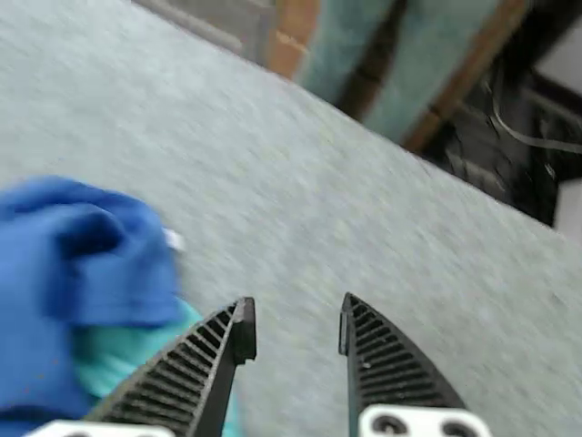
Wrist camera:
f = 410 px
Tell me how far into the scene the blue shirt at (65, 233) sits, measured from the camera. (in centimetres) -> Approx. 25.1 centimetres.
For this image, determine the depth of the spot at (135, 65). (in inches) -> Approx. 14.0 inches.
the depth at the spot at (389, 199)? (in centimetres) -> Approx. 35.3 centimetres.
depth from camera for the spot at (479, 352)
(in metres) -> Approx. 0.321 metres.
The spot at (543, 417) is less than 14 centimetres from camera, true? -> No.
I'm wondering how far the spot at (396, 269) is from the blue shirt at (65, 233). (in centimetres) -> Approx. 24.0 centimetres.
